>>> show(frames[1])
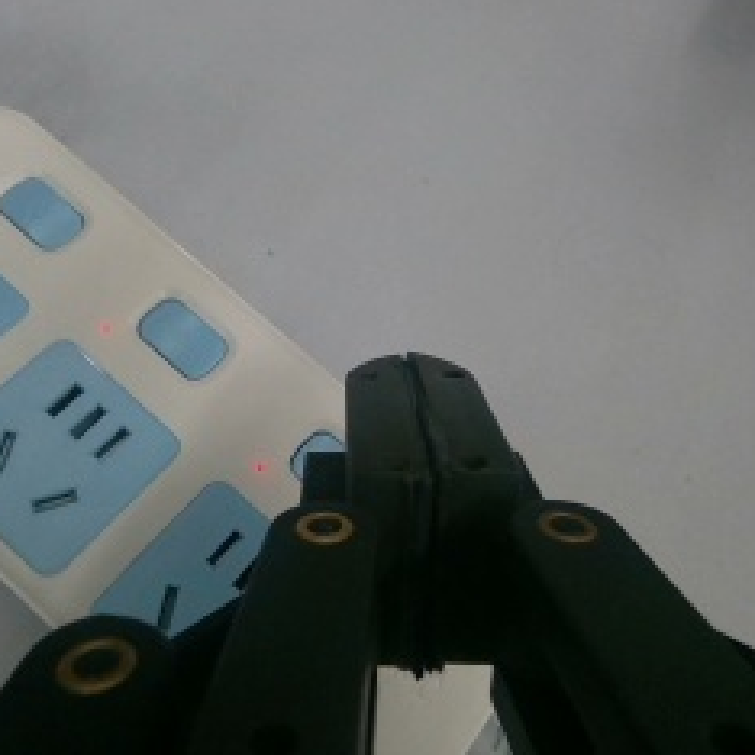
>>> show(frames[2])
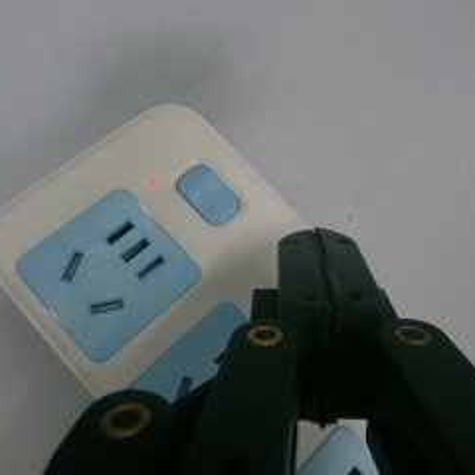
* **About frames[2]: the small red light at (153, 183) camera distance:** 119 millimetres.
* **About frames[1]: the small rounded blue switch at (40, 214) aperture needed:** 11 millimetres.
